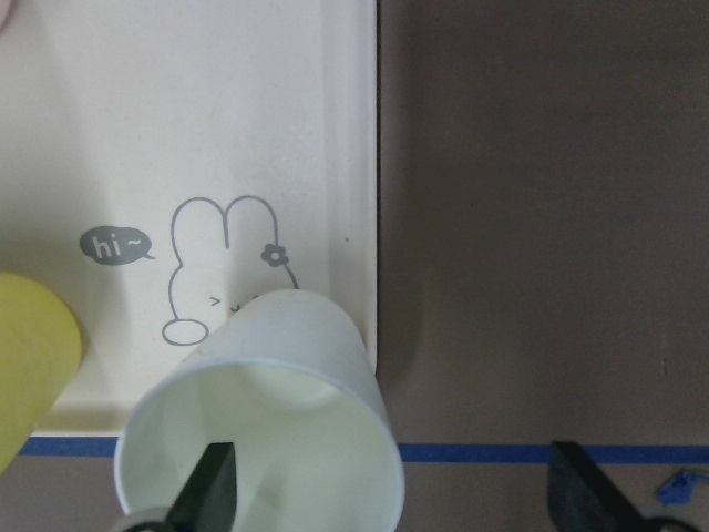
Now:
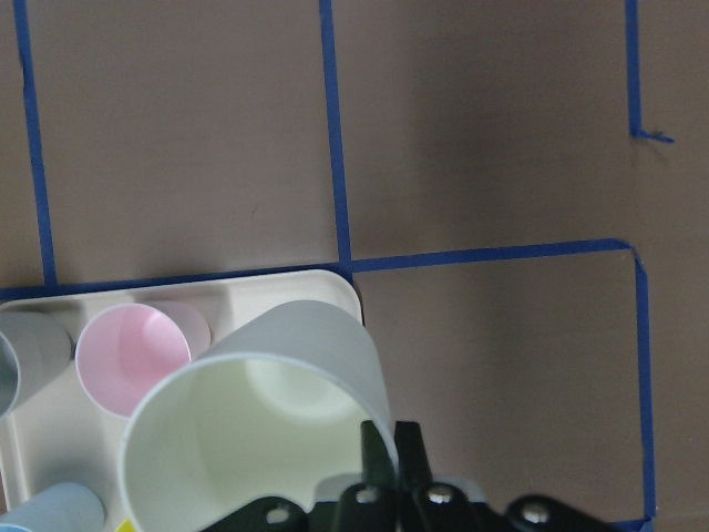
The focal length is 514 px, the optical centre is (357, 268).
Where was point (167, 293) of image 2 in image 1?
out of view
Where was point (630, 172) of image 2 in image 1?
out of view
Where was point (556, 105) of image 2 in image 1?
out of view
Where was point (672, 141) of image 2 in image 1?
out of view
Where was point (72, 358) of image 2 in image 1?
out of view
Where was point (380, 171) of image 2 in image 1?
out of view
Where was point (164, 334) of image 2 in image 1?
out of view
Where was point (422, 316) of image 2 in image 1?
out of view
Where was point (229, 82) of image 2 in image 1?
out of view
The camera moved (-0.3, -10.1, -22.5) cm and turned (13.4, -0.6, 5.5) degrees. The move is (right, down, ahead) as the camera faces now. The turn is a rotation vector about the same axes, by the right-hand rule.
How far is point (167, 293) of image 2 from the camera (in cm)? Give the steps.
Same point in image 1: out of view, so can't triangulate
Depth by eye ≈ 41.4 cm
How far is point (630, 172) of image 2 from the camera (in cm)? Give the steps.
Same point in image 1: out of view, so can't triangulate
Depth by eye ≈ 41.3 cm
